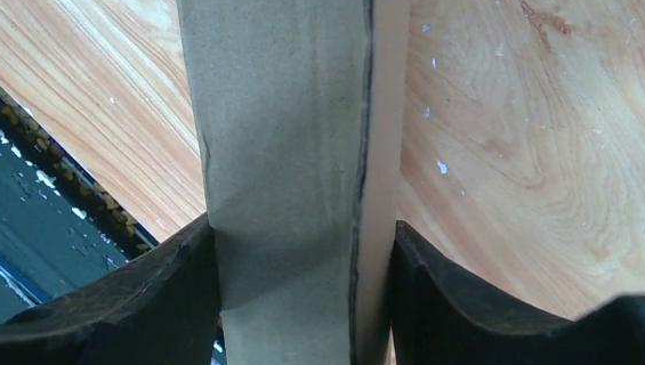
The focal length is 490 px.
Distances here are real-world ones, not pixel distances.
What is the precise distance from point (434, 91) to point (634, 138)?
85 mm

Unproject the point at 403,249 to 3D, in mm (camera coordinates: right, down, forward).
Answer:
(19, 16, 116)

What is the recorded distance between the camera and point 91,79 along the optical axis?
21.5 centimetres

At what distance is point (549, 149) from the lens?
20.6cm

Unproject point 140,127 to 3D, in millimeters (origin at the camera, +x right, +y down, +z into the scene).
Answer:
(-83, -25, 223)

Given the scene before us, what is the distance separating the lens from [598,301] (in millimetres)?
237

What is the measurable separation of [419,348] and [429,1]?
0.136 metres

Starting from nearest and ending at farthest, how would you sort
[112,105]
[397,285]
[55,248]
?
[397,285] < [112,105] < [55,248]

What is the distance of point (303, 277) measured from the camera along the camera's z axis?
0.128 metres

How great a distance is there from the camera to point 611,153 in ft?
0.669

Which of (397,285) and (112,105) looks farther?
(112,105)

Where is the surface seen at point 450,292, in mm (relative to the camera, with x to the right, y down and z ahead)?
(23, 19, 87)

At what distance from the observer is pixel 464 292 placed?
87mm

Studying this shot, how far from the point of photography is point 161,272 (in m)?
0.097

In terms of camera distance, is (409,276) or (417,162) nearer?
(409,276)

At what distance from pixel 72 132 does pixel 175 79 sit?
0.196ft

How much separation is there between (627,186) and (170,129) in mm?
203

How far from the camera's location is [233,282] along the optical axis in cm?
13.1

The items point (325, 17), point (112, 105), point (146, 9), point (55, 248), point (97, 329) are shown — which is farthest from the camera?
point (55, 248)

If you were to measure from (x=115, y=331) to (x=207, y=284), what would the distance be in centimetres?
5.2

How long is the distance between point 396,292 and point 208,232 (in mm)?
51

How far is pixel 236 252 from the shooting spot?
0.127 meters

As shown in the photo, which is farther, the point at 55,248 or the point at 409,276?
the point at 55,248
